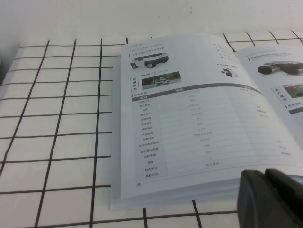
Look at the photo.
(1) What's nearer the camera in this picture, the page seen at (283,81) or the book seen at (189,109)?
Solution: The book is in front.
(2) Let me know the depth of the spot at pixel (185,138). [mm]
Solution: It's roughly 323 mm from the lens.
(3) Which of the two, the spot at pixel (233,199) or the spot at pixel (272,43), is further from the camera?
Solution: The spot at pixel (272,43) is the more distant one.
